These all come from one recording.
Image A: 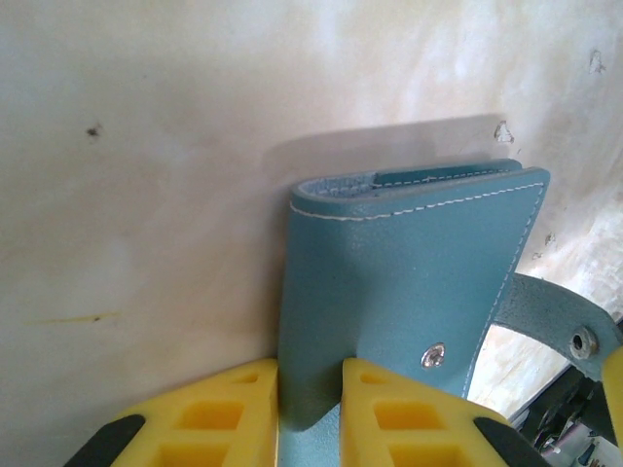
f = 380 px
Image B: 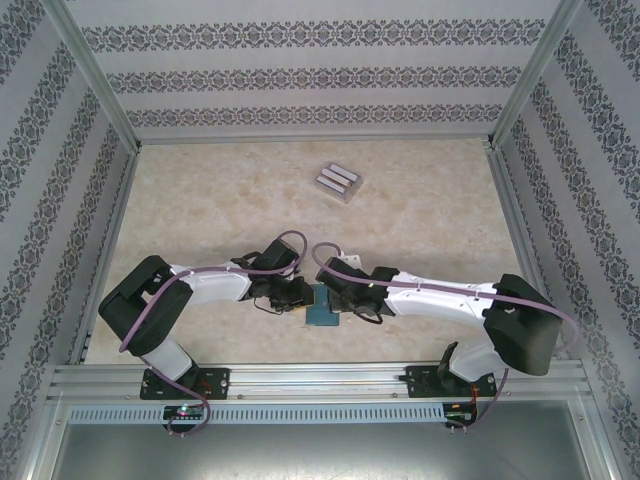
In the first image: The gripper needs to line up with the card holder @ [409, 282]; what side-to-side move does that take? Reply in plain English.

Approximately 0.022 m to the right.

